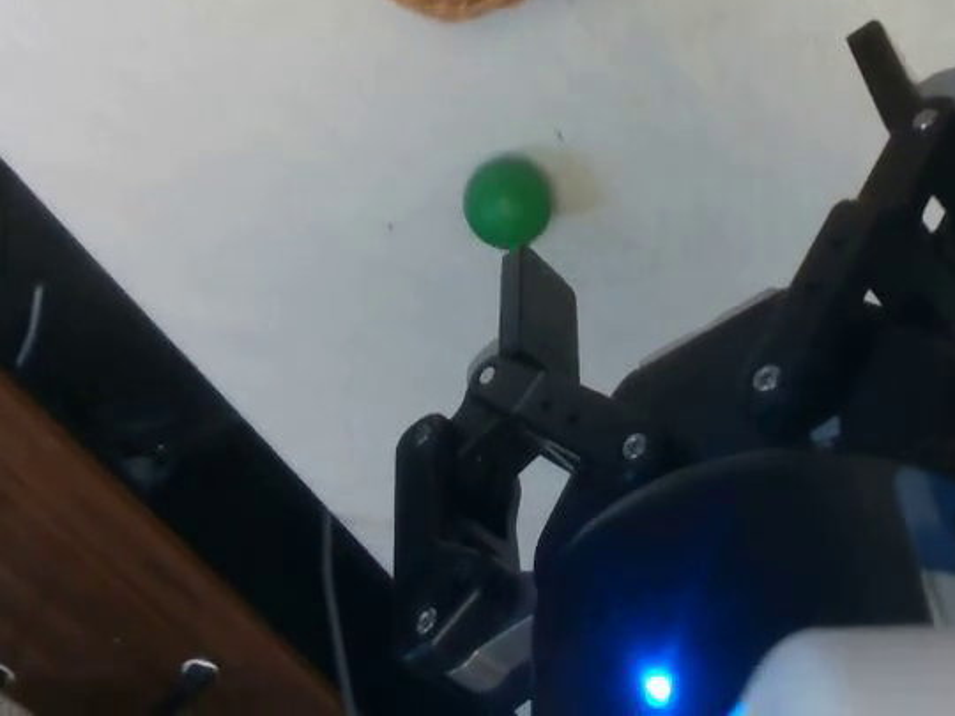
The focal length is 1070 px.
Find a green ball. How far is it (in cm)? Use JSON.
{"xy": [508, 198], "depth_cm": 49.7}
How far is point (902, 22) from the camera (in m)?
0.446
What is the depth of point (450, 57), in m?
0.493
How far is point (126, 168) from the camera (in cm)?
57.1
